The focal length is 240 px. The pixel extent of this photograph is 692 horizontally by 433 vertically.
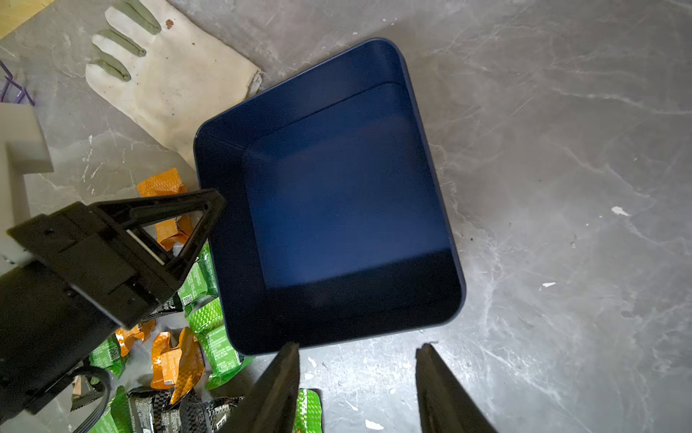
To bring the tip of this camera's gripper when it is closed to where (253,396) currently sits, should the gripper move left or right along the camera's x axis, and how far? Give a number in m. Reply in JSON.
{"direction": "left", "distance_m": 0.027}

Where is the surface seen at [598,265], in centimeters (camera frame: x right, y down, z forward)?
(18.3, 3.3, 17.9)

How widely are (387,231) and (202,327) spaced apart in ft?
0.743

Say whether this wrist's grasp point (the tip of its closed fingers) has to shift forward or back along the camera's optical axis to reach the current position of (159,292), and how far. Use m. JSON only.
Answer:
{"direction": "forward", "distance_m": 0.062}

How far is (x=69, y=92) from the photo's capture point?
359 millimetres

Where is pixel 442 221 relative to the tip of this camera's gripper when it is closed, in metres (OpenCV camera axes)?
(0.078, -0.047, 0.113)

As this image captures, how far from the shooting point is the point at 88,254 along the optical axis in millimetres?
135

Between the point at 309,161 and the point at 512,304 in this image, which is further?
the point at 309,161

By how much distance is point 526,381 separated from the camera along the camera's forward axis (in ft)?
0.621

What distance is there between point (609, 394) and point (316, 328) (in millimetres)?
228

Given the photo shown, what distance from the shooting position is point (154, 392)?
0.912 feet

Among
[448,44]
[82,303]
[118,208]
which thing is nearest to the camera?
[82,303]

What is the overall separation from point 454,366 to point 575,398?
0.085 meters

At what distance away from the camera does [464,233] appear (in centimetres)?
20.4

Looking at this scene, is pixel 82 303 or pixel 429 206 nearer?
pixel 82 303

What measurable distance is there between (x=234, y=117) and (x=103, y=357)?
0.323 meters

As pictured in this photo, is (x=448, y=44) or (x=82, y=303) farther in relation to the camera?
(x=448, y=44)

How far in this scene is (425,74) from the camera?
0.218 m

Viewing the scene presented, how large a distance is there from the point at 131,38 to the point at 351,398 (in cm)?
47.6

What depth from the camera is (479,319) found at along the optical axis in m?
0.199

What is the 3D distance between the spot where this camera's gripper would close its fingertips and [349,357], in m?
0.151

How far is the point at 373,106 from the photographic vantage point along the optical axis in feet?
0.742

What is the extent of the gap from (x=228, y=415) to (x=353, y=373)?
19.1cm

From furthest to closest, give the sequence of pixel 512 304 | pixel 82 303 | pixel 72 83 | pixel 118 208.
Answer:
pixel 72 83, pixel 512 304, pixel 118 208, pixel 82 303

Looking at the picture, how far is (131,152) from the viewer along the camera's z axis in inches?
12.59

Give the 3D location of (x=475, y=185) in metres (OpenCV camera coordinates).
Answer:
(0.104, -0.024, 0.203)

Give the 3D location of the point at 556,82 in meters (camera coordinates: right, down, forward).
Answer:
(0.161, -0.099, 0.190)
